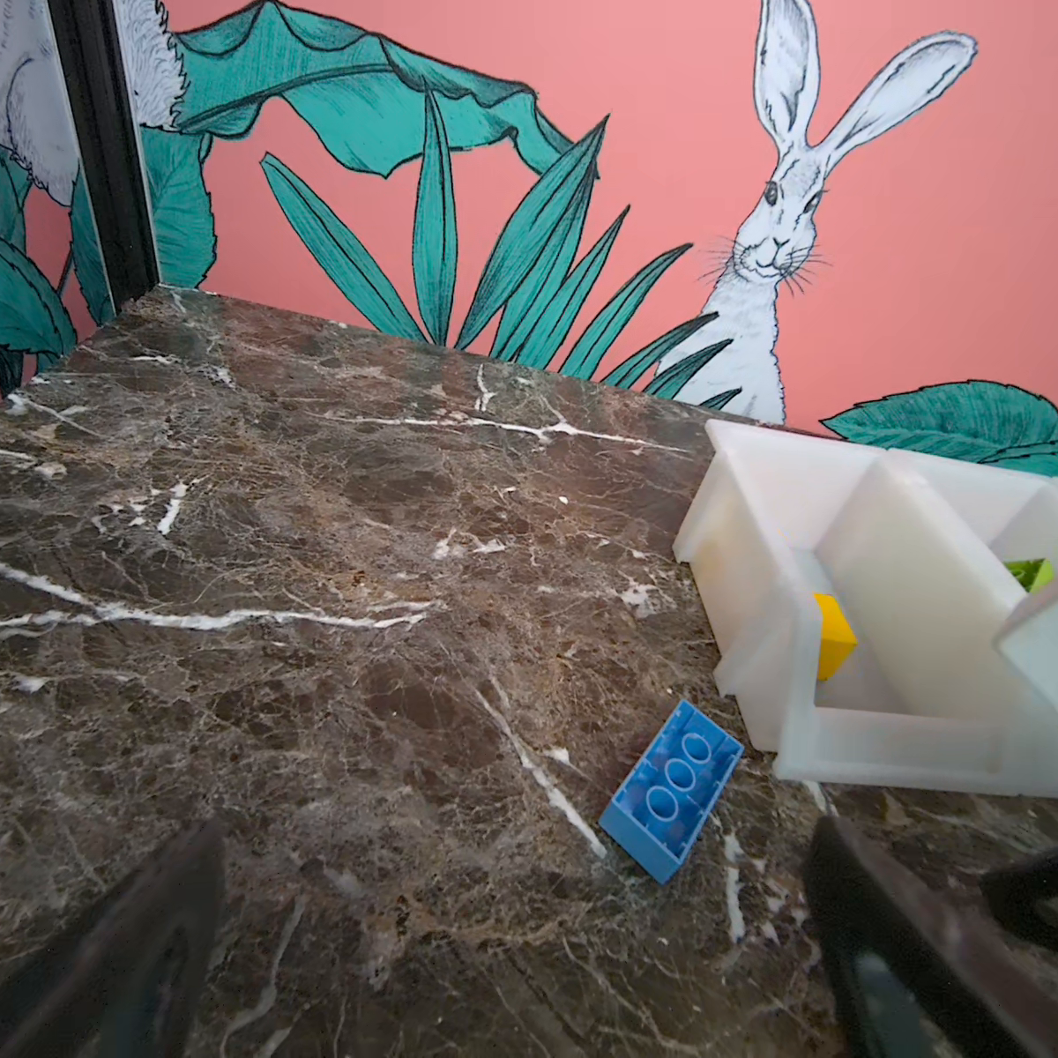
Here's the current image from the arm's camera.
Operator: distance the blue brick seen at (x=657, y=813) and the yellow brick seen at (x=838, y=641)
1: 5.1 centimetres
2: 13.8 centimetres
3: 8.4 centimetres
4: 22.8 centimetres
Robot: 2
Operator: what length is the blue brick seen at (x=657, y=813)
1: 14.3 centimetres
2: 6.8 centimetres
Robot: 2
